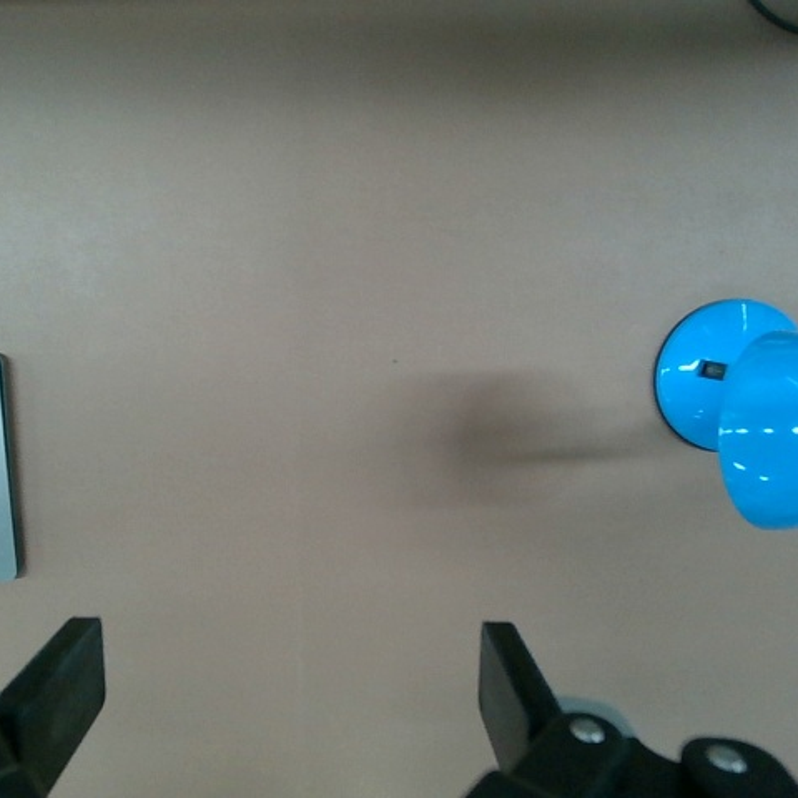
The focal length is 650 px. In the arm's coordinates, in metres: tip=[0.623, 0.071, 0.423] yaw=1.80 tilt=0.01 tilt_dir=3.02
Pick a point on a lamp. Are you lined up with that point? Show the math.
Lamp: at (762, 394)
Where the gripper would land: (322, 416)
Gap right in the picture ≈ 0.248 m
Gap up in the picture ≈ 0.040 m
Picture right, in the arm's axes = (cos(yaw), sin(yaw)) = (cos(1.80), sin(1.80)) = (-0.227, 0.974)
Picture up, in the arm's axes = (-sin(yaw), cos(yaw)) = (-0.974, -0.227)
Move = gap right * picture right + gap up * picture up = 0.248 * (-0.227, 0.974) + 0.040 * (-0.974, -0.227) = (-0.095, 0.232) m
Target = tip + move = (0.623, 0.071) + (-0.095, 0.232) = (0.528, 0.303) m
Length of the move = sqrt((-0.095)^2 + 0.232^2) = 0.251 m
Lined up (within 0.02 m)? 0.251 >= 0.02, so no
